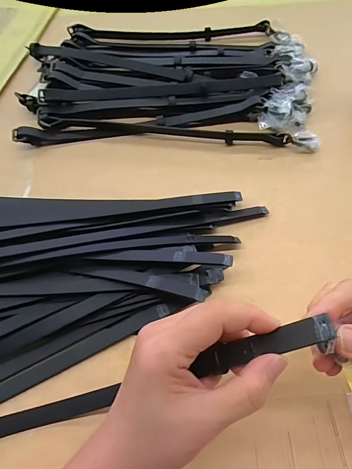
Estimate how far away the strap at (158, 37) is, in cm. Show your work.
Endpoints: (68, 33), (273, 30)
True size ≈ 35.1 cm
Apparent size = sqrt((273 - 68)^2 + (33 - 30)^2) = 205 px
Focal length ≈ 320 px
Distance from the camera = focal length * true size / apparent size = 320 * 35.1 / 205 = 54.8 cm
